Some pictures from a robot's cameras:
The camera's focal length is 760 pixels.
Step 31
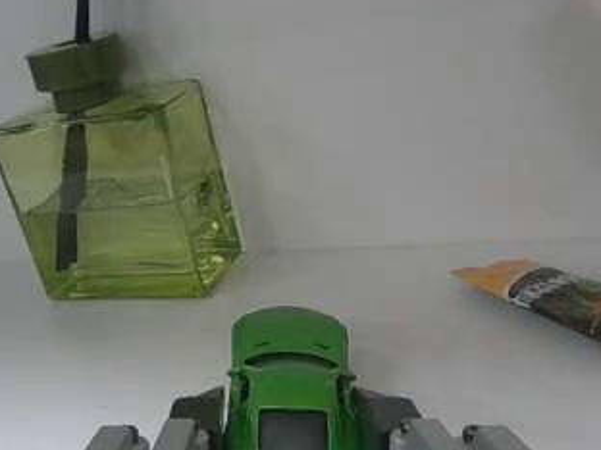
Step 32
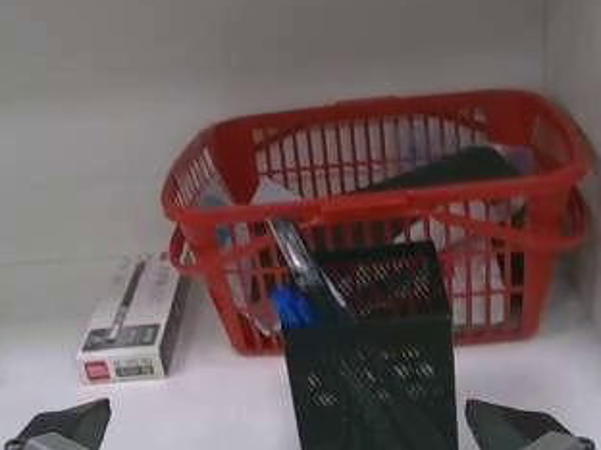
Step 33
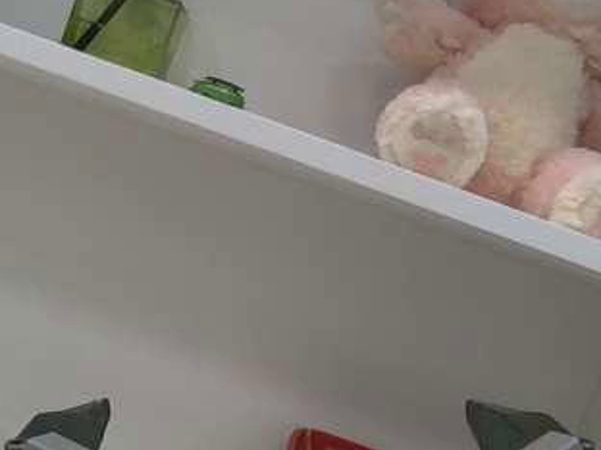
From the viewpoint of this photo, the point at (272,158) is 503 millimetres away.
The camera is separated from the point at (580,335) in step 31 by 242 millimetres.
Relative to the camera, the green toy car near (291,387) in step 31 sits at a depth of 207 millimetres.
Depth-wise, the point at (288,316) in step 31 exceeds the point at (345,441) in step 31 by 45 millimetres.
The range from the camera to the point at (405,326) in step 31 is 267 millimetres.
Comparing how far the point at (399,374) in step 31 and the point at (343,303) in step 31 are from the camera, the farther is the point at (343,303) in step 31.
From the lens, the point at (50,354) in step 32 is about 508 millimetres away.
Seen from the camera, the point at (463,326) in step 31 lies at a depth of 261 millimetres.
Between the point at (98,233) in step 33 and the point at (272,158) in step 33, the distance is 240 millimetres.
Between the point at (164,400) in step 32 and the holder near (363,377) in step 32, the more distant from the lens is the point at (164,400) in step 32.
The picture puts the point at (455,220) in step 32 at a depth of 394 millimetres.
